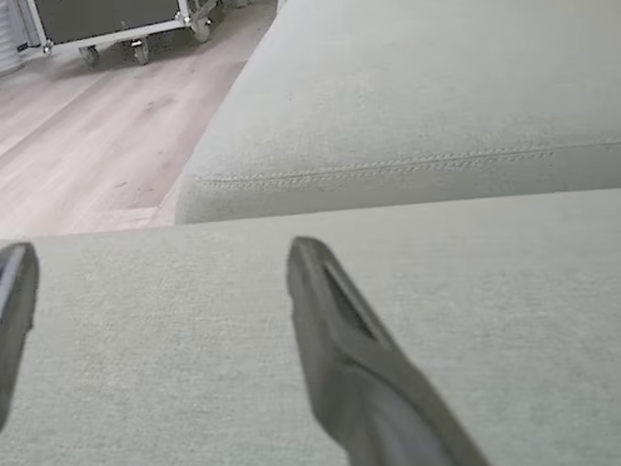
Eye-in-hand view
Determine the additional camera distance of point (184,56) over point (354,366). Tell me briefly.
It's 2.508 m farther away.

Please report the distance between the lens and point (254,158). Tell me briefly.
I'd say 0.608 m.

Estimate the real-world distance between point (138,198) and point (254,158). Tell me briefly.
Somewhere around 0.867 m.

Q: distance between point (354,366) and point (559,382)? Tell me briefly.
Close to 0.197 m.

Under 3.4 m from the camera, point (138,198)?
Yes.

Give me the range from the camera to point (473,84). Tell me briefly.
About 0.632 m.

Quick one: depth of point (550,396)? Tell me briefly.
Close to 0.252 m.

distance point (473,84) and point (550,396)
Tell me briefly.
Around 0.434 m, point to point.

